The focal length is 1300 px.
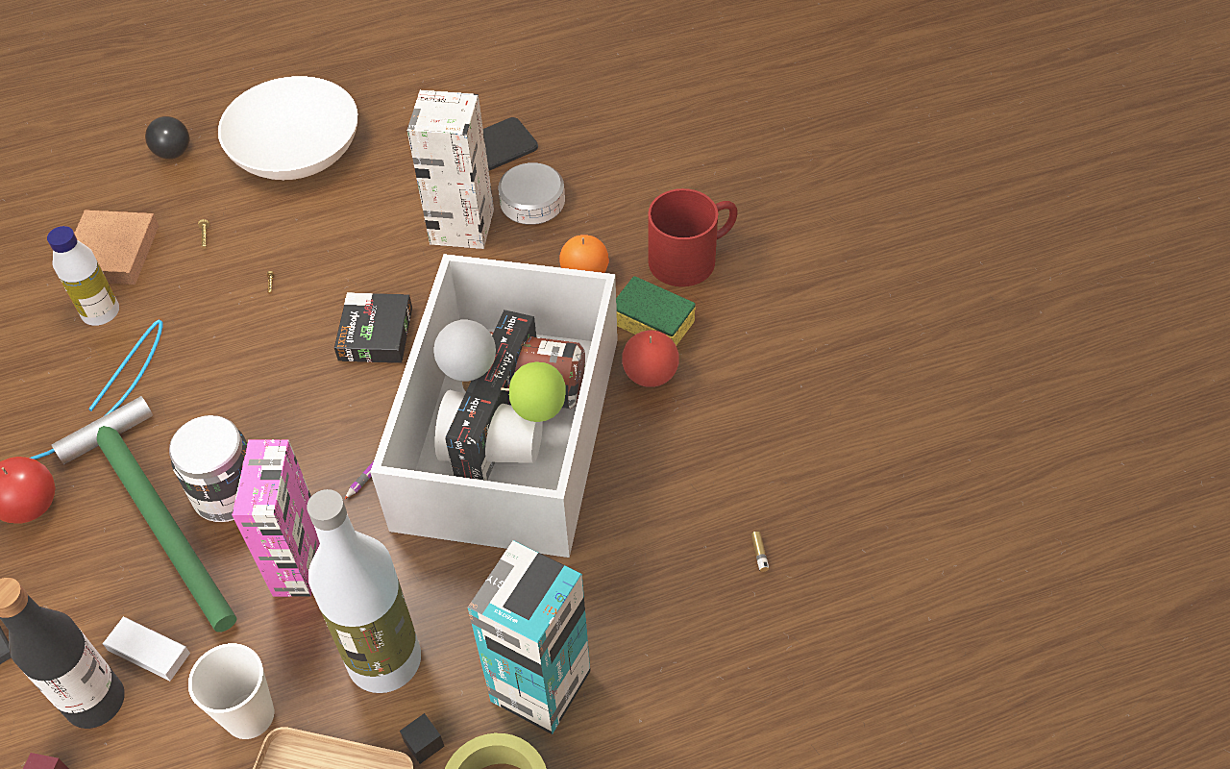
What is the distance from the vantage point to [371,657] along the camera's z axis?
1241 mm

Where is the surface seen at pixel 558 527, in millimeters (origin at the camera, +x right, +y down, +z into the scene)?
(-58, 147, 1347)

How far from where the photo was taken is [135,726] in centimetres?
129.4

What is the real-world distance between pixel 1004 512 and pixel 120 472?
0.973m

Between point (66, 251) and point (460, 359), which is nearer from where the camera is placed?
point (460, 359)

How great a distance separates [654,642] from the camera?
1.335 metres

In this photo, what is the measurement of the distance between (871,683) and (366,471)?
0.590 m

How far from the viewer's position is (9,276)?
165.2 cm

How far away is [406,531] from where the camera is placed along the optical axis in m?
1.412

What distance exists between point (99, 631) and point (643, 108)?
0.975 meters

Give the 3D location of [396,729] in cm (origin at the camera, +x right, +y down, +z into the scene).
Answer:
(-21.6, 34.0, 128.6)

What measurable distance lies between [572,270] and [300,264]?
0.392 m

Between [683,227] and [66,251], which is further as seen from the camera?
[683,227]

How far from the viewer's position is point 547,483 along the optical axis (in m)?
1.449

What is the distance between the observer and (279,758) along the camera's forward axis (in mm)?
1268

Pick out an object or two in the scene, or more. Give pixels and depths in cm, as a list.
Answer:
- bottle [360,600]: 115.8 cm
- cup [230,687]: 128.7 cm

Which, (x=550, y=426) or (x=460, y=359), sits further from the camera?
(x=550, y=426)

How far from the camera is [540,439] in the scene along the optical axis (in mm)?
1460
